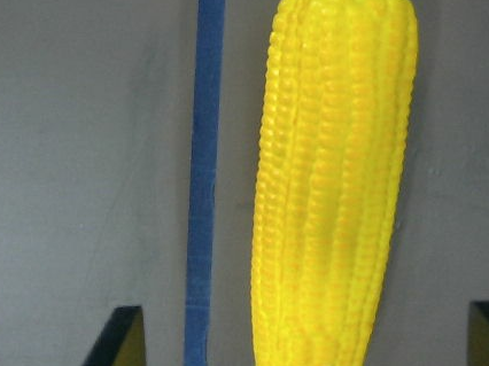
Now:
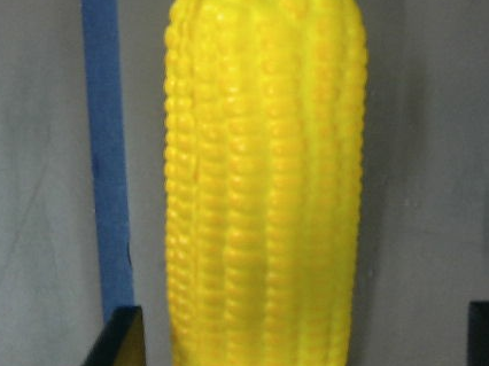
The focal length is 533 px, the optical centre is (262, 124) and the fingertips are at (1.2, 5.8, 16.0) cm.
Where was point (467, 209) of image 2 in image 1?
[477, 180]
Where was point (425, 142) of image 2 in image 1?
[448, 124]
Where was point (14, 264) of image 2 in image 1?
[123, 195]
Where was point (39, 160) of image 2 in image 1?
[153, 115]
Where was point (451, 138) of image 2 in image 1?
[468, 122]
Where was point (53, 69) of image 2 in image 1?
[172, 46]
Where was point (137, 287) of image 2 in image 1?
[216, 222]
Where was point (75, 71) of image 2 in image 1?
[188, 48]
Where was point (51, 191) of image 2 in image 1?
[159, 140]
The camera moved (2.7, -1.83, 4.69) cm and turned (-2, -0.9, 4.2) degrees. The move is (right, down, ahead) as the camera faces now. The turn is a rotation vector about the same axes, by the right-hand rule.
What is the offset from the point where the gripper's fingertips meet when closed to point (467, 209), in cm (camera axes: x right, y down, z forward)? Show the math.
In image 1: (477, 180)
Lens distortion: small
With the camera's turn undone = (477, 180) rotated by (2, 0.9, -4.2) degrees = (489, 145)
Parallax in y = 145 - 209 = -64 px
Pixels from centre = 145 - 124 = 21 px
Depth = (focal length * move down - pixels from centre * move ahead) / parallax = (533 * (-1.83) - 21 * 4.69) / (-64) = (-975.39 - 98.49) / (-64) = -1073.88 / (-64) = 16.8 cm
Right of the camera = (x - centre x) * depth / focal length = (467 - 262) * 16.8 / 533 = 6.5 cm
Down from the camera = (y - centre y) * depth / focal length = (209 - 124) * 16.8 / 533 = 2.7 cm
Offset = (right, down, depth) - fingertips = (6.5, 2.7, 16.8) - (1.2, 5.8, 16.0) = (5.3, -3.1, 0.8) cm
Between the fingers? no
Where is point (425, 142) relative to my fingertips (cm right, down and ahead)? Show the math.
In image 1: (448, 124)
Lens distortion: small
With the camera's turn undone = (448, 124) rotated by (2, 0.9, -4.2) degrees = (456, 91)
Parallax in y = 91 - 142 = -51 px
Pixels from centre = 91 - 124 = -33 px
Depth = (focal length * move down - pixels from centre * move ahead) / parallax = (533 * (-1.83) - (-33) * 4.69) / (-51) = (-975.39 - (-154.77)) / (-51) = -820.62 / (-51) = 16.1 cm
Right of the camera = (x - centre x) * depth / focal length = (425 - 262) * 16.1 / 533 = 4.9 cm
Down from the camera = (y - centre y) * depth / focal length = (142 - 124) * 16.1 / 533 = 0.5 cm
Offset = (right, down, depth) - fingertips = (4.9, 0.5, 16.1) - (1.2, 5.8, 16.0) = (3.7, -5.3, 0.1) cm
Between the fingers? no
